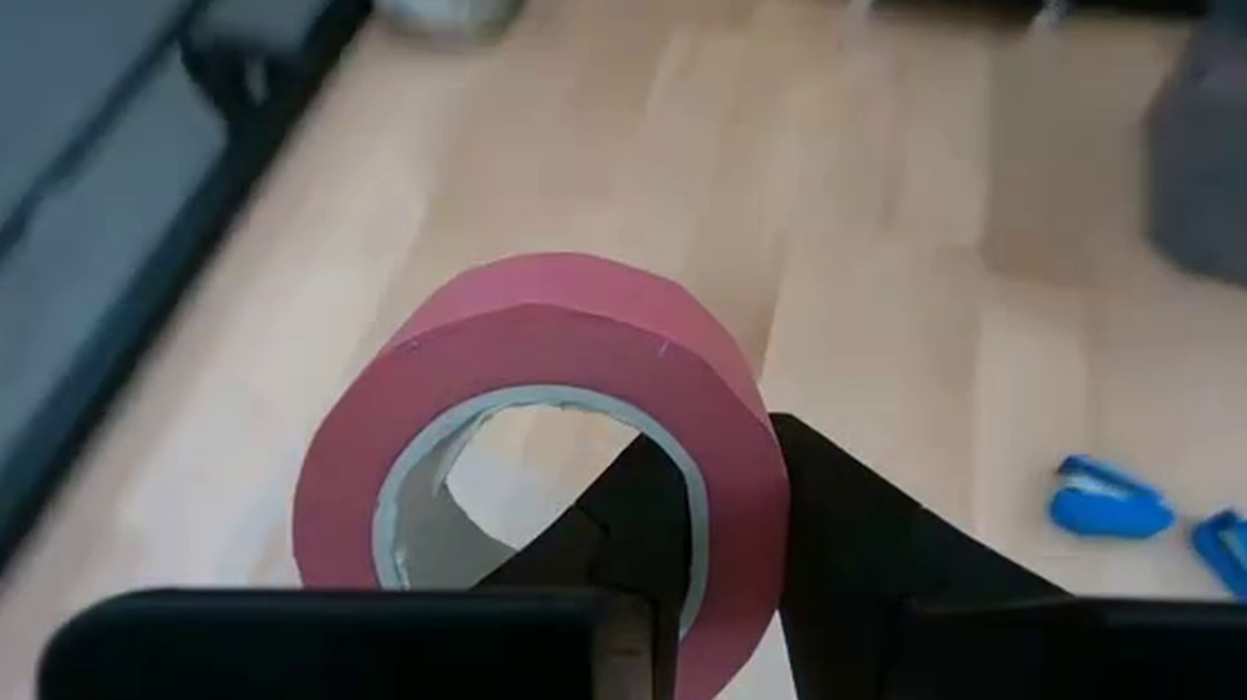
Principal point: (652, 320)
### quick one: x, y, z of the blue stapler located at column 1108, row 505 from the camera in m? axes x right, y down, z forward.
[0.174, 0.071, 0.276]

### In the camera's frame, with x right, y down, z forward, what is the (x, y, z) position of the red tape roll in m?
[-0.010, 0.001, 0.076]

